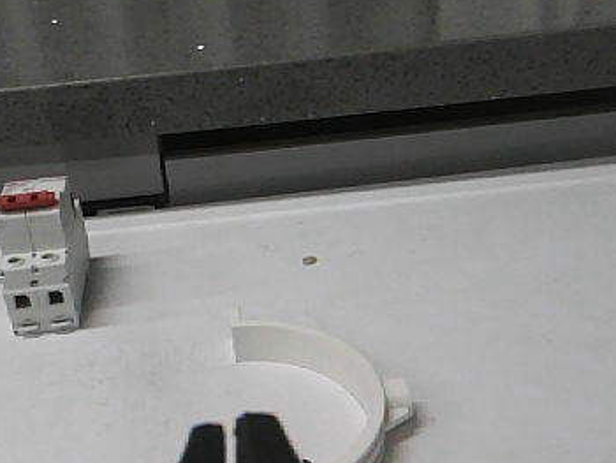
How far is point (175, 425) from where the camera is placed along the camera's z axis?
38.8cm

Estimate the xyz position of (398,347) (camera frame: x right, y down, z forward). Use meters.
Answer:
(0.044, 0.057, 0.431)

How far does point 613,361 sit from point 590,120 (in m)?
0.22

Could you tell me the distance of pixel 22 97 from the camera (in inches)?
20.43

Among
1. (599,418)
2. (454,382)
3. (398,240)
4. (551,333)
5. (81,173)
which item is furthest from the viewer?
(81,173)

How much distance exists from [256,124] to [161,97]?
61 mm

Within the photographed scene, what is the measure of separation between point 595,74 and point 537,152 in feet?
0.21

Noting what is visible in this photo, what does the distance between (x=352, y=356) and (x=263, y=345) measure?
0.163ft

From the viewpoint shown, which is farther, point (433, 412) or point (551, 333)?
point (551, 333)

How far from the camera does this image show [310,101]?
542 mm

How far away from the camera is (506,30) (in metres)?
0.55

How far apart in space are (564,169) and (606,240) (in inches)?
3.64

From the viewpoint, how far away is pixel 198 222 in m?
0.56

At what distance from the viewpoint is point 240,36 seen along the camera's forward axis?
0.58m

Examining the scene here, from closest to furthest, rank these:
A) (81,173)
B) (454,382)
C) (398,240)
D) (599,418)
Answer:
1. (599,418)
2. (454,382)
3. (398,240)
4. (81,173)

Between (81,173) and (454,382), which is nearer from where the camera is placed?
(454,382)

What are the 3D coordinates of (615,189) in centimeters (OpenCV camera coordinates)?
(19.0, -2.6, 56.6)

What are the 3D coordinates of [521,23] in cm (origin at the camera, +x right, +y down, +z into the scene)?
(13.2, -12.9, 56.1)

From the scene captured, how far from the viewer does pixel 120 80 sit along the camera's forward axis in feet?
1.71

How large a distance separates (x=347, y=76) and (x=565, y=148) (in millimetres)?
164

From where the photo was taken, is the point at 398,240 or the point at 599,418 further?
the point at 398,240

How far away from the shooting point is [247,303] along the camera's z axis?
472 mm

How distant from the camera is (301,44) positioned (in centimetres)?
55.8
